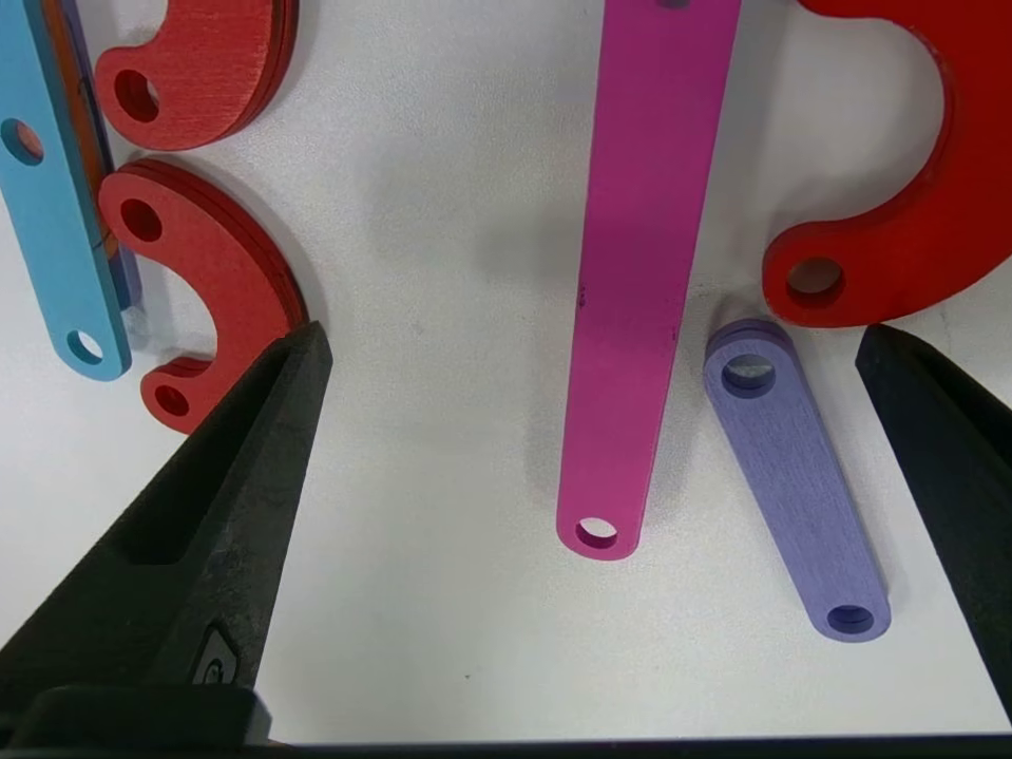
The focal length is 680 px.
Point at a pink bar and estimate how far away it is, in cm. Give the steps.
Location: (640, 273)
Edge pixels: (579, 271), (688, 281)
Size in pixels = sqrt((688 - 579)^2 + (281 - 271)^2) = 109 px
Real size: about 2.0 cm
Depth = focal length * real size / size in pixels = 680 * 2.0 / 109 = 12.5 cm
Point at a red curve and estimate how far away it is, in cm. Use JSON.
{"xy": [988, 179], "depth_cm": 10.4}
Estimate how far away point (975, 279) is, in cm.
11.2
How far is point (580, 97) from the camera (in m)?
0.12
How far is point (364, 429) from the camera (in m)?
0.18
